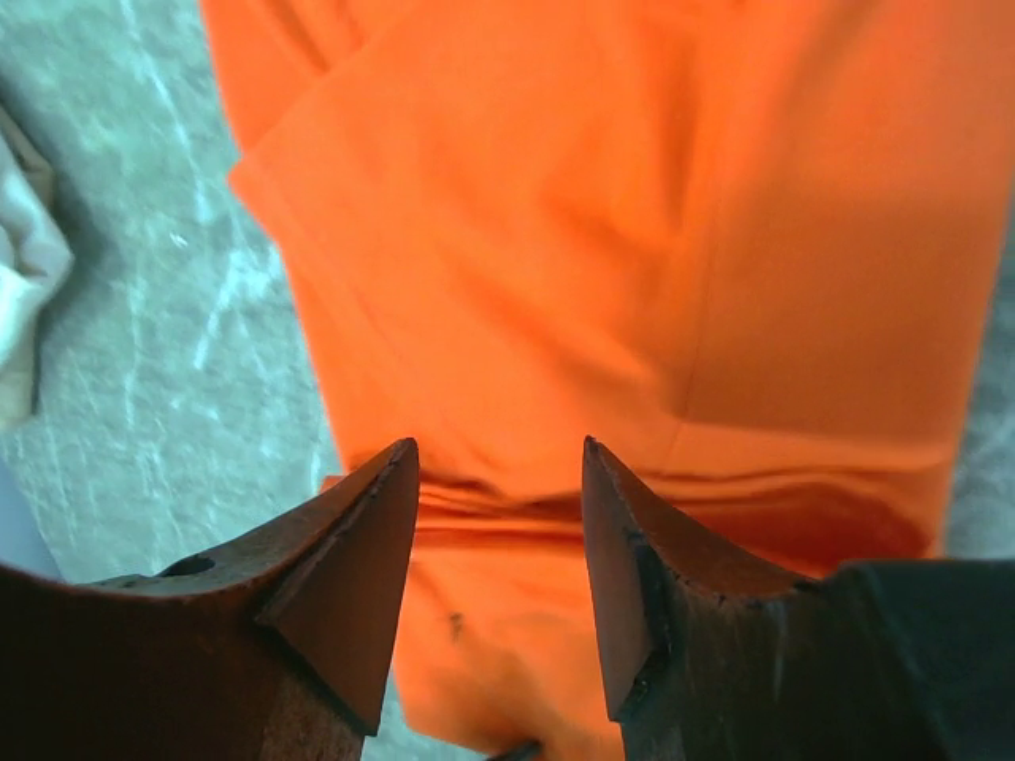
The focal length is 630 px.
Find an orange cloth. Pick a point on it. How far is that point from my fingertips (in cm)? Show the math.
Where the fingertips would meet: at (497, 454), depth ≈ 14.9 cm
Orange cloth: at (685, 230), depth ≈ 15.5 cm
Ahead = object depth - fingertip depth = 15.5 - 14.9 = 0.6 cm
Right of the fingertips ≈ 4.7 cm
Down from the fingertips ≈ -5.5 cm
Straight-line distance = sqrt(ahead^2 + right^2 + down^2) = sqrt(0.6^2 + 4.7^2 + (-5.5)^2) = 7.3 cm
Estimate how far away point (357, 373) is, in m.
0.25
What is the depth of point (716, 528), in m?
0.18
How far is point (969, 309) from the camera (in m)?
0.13
